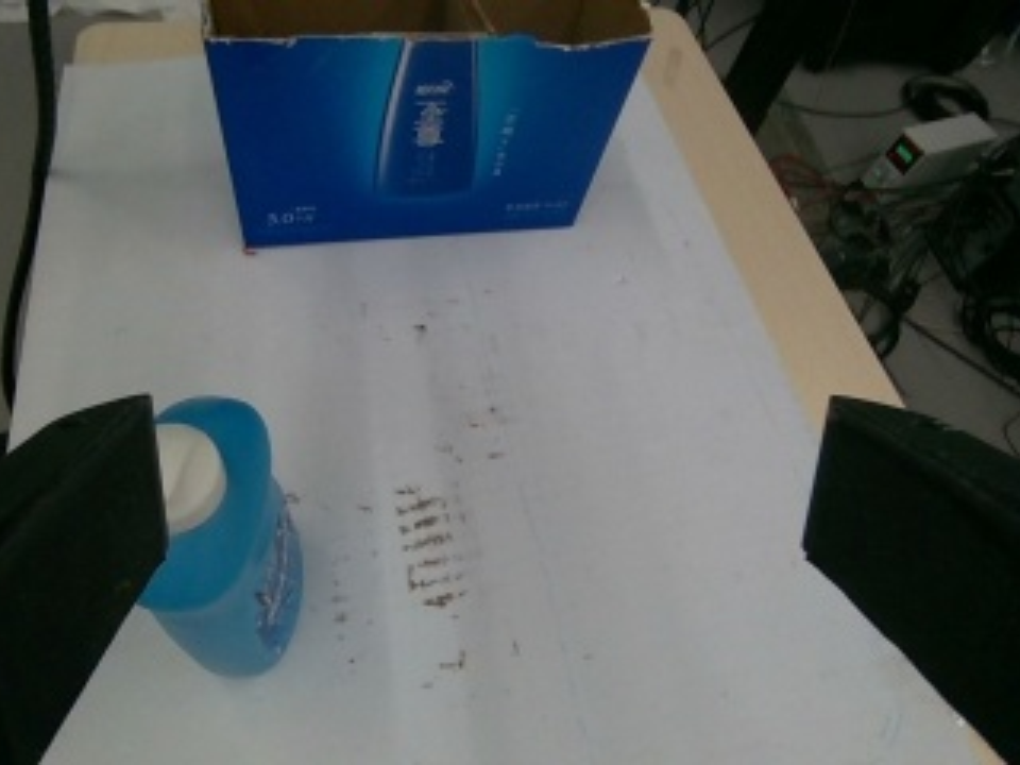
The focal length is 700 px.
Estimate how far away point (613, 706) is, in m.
0.36
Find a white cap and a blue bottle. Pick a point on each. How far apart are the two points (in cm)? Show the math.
White cap: at (189, 454), depth ≈ 20.9 cm
Blue bottle: at (221, 597), depth ≈ 23.5 cm
Offset across the image ≈ 5.2 cm
Depth offset = 23.5 - 20.9 = 2.6 cm
Straight-line distance = √(offset across the image² + depth offset²) = √(5.2² + 2.6²) = 5.8 cm
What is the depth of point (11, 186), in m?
1.37
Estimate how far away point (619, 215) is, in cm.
54.0
